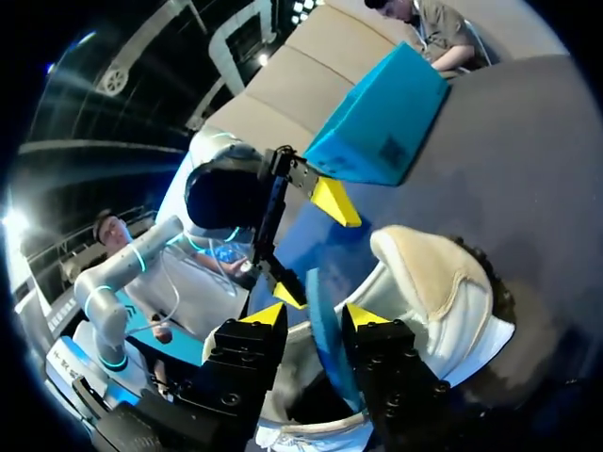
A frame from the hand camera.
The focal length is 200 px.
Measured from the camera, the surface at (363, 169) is 348 mm away.
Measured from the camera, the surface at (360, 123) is 268 mm away.
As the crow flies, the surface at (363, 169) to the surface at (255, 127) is 1827 mm.
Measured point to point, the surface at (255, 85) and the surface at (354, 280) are 2407 mm apart.
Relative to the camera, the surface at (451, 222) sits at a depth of 180 mm.
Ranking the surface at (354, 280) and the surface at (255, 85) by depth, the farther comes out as the surface at (255, 85).
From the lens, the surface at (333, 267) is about 370 mm away.
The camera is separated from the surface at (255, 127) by 1756 mm.
